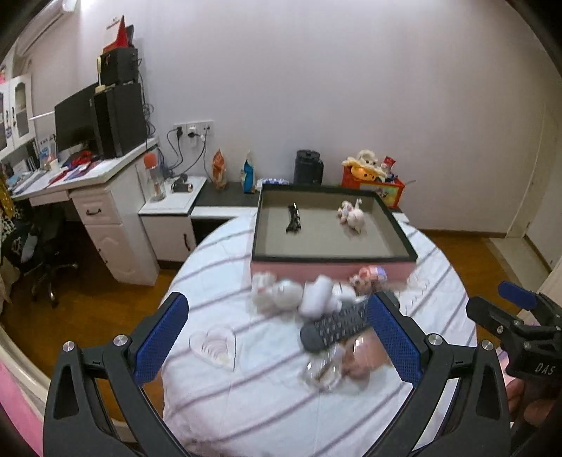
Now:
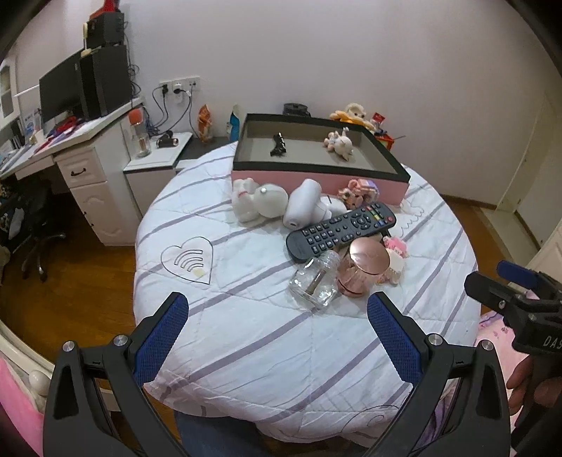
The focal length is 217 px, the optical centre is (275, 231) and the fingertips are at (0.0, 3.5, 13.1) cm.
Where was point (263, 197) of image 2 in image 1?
[280, 295]
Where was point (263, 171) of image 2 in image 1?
[280, 264]
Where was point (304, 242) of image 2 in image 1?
[316, 335]
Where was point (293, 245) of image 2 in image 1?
[306, 338]
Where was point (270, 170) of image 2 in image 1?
[286, 263]
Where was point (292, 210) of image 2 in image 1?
[306, 307]
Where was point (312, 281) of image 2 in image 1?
[320, 369]
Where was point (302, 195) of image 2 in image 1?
[315, 294]
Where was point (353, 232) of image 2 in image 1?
[359, 324]
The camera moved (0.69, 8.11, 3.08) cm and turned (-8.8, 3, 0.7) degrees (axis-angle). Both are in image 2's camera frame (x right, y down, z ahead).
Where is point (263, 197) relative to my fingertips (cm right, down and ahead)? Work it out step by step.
Same point in image 1: (280, 295)
Lens distortion: small
With the camera's turn undone = (280, 295) rotated by (8.8, -3, -0.7) degrees = (269, 260)
Shift in y = 260 - 197 = 63 px
Pixels from centre = 260 - 231 = 29 px
Depth = (focal length * move down - pixels from centre * move ahead) / shift = (217 * 8.11 - 29 * 3.08) / 63 = (1759.87 - 89.32) / 63 = 1670.55 / 63 = 26.5 cm
Right of the camera = (x - centre x) * depth / focal length = (263 - 275) * 26.5 / 217 = -1.5 cm
Down from the camera = (y - centre y) * depth / focal length = (197 - 231) * 26.5 / 217 = -4.2 cm
From the fingertips = (right, down, depth) - fingertips = (-1.5, -4.2, 26.5) - (0.0, 3.5, 13.1) = (-1.5, -7.7, 13.4) cm
Would the fingertips close on that exact spot? no
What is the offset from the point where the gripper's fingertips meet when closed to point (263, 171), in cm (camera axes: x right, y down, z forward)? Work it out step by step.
Same point in image 1: (280, 264)
Lens distortion: small
With the camera's turn undone = (280, 264) rotated by (8.8, -3, -0.7) degrees = (269, 230)
Shift in y = 230 - 171 = 59 px
Pixels from centre = 230 - 231 = -1 px
Depth = (focal length * move down - pixels from centre * move ahead) / shift = (217 * 8.11 - (-1) * 3.08) / 59 = (1759.87 - (-3.08)) / 59 = 1762.95 / 59 = 29.9 cm
Right of the camera ≈ -1.7 cm
Down from the camera ≈ -8.4 cm
From the fingertips = (right, down, depth) - fingertips = (-1.7, -8.4, 29.9) - (0.0, 3.5, 13.1) = (-1.7, -11.9, 16.8) cm
Would the fingertips close on that exact spot? no
